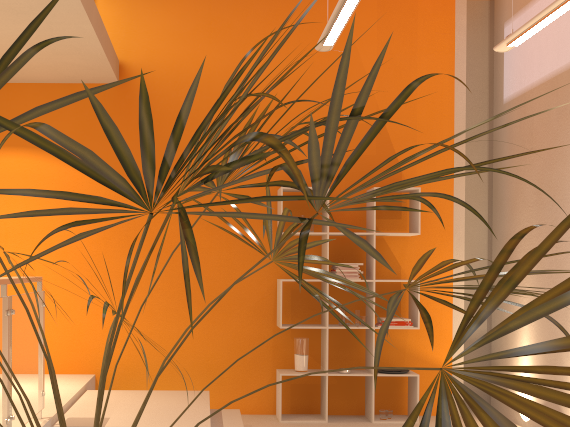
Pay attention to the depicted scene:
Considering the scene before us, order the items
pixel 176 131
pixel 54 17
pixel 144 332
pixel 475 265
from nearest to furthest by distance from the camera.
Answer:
pixel 176 131
pixel 54 17
pixel 144 332
pixel 475 265

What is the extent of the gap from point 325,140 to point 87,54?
17.0 feet

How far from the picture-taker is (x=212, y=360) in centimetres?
783

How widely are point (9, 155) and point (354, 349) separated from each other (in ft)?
11.6

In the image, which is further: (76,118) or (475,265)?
(475,265)

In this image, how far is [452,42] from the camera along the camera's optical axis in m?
8.19

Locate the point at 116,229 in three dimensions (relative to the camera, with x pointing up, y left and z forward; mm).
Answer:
(-140, 1500, 7817)

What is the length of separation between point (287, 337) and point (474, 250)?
2.04m

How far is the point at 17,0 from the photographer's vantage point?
5427 millimetres

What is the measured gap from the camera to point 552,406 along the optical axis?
272 inches

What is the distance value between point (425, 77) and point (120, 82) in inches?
26.2

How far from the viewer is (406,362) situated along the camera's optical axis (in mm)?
7982

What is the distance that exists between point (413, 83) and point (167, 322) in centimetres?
619

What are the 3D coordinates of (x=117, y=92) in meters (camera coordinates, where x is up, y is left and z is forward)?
(1.08, 1.49, 7.89)

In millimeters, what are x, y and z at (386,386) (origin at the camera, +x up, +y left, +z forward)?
(-1545, -903, 7949)

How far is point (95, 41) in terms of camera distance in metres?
6.44

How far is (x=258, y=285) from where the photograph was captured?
7904mm

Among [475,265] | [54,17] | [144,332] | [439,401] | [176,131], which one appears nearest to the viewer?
[176,131]

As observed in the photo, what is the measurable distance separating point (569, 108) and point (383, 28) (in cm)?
202

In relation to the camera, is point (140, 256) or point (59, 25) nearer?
point (59, 25)

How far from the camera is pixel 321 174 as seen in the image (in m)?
2.13

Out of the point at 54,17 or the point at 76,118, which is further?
the point at 76,118

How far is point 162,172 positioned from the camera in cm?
182
